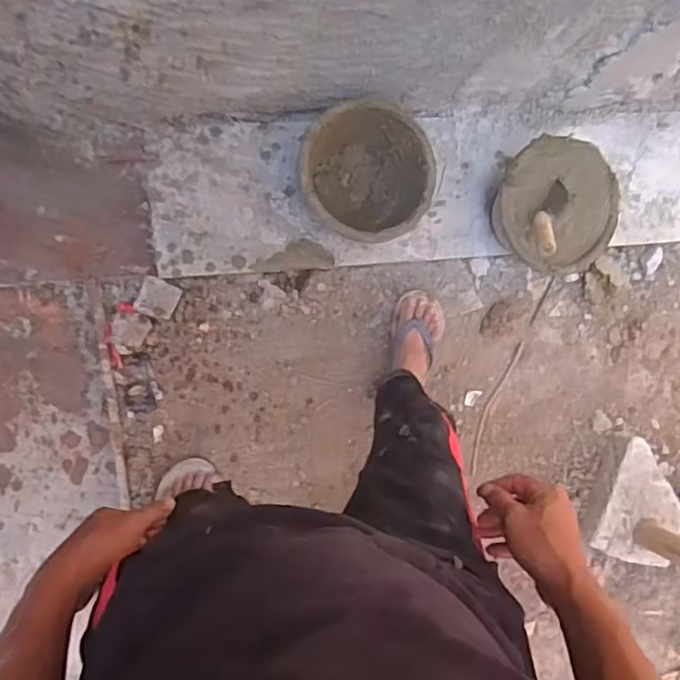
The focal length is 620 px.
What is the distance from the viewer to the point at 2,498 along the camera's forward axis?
47.15 inches

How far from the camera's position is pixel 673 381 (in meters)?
1.475

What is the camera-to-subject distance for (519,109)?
133.9 cm

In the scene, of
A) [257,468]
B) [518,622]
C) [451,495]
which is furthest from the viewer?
[257,468]

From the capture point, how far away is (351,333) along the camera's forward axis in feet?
4.417

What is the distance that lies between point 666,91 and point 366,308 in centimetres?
79.2

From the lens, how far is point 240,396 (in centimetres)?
130.6

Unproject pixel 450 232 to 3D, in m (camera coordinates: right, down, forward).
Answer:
(0.239, -0.231, 1.330)

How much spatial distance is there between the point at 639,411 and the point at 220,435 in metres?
0.972

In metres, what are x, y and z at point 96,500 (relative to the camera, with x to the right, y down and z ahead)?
(-0.477, 0.315, 1.220)

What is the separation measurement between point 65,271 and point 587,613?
1089 mm

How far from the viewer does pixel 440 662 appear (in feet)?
0.961

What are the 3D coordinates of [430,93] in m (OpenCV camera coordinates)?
(0.180, -0.487, 1.227)

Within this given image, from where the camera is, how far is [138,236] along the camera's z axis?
124.2 cm

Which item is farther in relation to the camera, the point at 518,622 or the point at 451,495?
the point at 451,495

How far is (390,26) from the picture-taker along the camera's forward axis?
3.105ft

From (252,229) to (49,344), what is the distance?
456mm

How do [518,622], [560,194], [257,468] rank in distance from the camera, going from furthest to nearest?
[257,468] → [560,194] → [518,622]

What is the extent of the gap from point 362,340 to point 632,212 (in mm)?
680

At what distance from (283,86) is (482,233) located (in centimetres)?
51.6

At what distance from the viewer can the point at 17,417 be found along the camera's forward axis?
47.51 inches

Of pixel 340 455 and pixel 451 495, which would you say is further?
pixel 340 455

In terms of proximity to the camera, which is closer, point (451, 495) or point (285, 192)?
point (451, 495)
